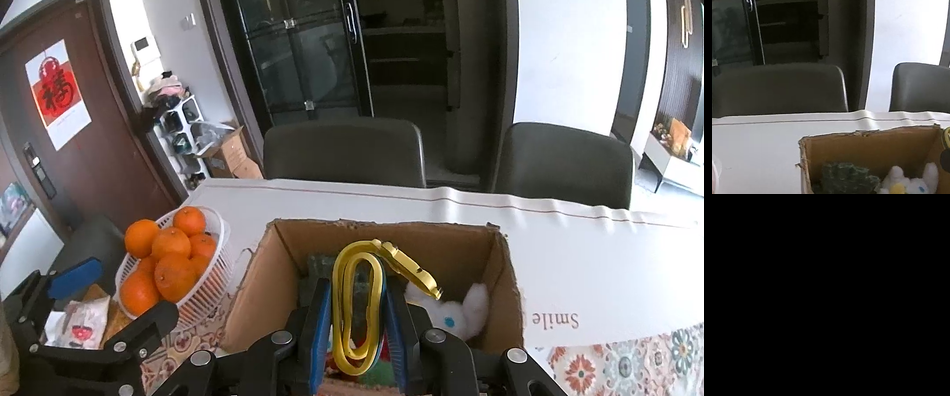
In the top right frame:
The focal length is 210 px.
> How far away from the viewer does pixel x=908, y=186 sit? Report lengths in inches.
11.7 in
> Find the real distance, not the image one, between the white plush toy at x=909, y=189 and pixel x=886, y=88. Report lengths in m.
1.307 m
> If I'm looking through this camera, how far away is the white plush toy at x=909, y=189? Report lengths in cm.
29.3 cm
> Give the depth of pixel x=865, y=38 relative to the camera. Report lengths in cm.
133.0 cm
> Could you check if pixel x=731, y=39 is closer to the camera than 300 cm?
yes
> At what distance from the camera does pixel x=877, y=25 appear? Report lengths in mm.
1288 mm
